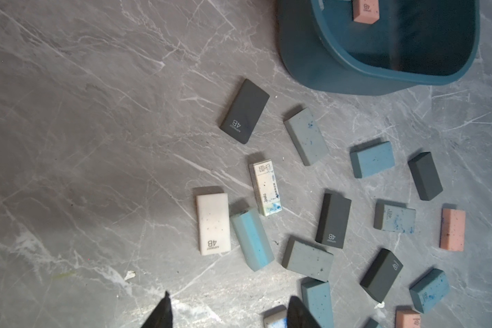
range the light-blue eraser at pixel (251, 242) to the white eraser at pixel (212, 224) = 0.034 m
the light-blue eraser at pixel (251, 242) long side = 0.045 m
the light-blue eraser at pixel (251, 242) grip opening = 0.023 m
